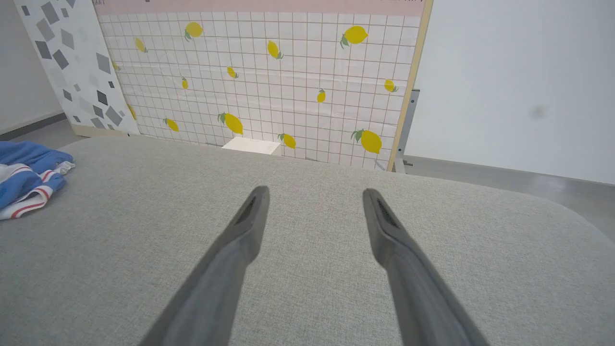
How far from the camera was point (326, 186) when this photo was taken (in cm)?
38.5

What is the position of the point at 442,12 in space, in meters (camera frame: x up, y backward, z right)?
(0.548, -0.802, 0.463)

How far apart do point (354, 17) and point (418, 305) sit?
33.15 inches

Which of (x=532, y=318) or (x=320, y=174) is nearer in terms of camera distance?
(x=532, y=318)

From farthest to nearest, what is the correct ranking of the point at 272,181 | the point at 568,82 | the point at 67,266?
the point at 568,82
the point at 272,181
the point at 67,266

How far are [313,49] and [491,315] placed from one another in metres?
0.813

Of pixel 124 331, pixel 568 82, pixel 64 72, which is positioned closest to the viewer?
pixel 124 331

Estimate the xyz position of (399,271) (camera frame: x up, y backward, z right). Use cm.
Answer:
(-3.1, -7.3, 2.8)

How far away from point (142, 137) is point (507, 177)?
1357mm

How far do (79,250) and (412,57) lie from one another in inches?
34.50

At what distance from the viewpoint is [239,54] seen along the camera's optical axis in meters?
0.869

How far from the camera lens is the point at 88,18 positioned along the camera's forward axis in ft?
3.083

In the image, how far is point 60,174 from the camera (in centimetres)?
37.7

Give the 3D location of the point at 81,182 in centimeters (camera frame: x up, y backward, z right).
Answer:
(-1.9, -37.8, -37.5)

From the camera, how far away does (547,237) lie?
0.311 meters

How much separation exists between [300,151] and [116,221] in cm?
75.6

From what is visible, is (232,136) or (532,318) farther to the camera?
(232,136)

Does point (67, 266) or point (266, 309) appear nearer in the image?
point (266, 309)

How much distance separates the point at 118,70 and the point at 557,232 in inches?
59.11

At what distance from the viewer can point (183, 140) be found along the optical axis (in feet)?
3.775

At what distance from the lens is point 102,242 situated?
277 mm

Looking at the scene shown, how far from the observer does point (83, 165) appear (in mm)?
429

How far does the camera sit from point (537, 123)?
89.3cm
